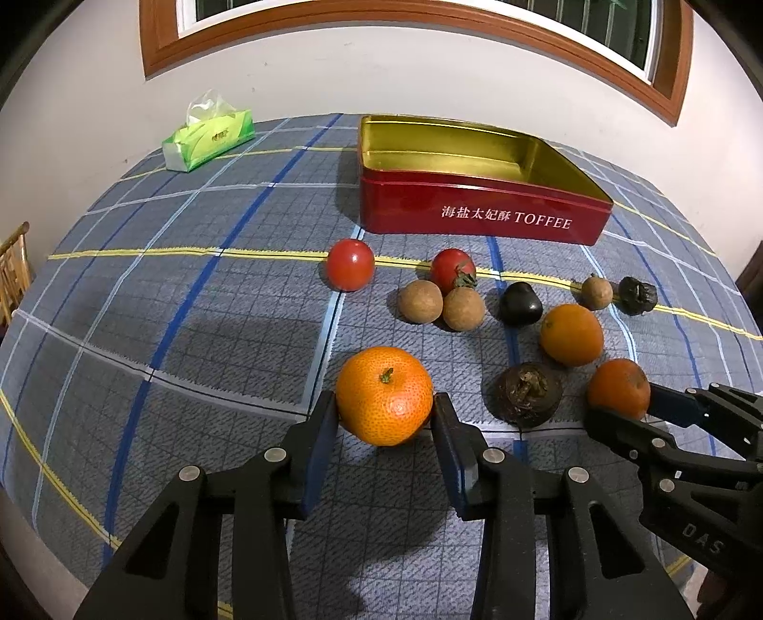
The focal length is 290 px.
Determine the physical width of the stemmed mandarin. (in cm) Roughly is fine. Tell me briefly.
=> Close to 4 cm.
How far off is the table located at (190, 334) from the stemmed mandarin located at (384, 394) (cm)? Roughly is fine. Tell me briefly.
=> I'd say 13 cm.
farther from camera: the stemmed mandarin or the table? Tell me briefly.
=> The table is more distant.
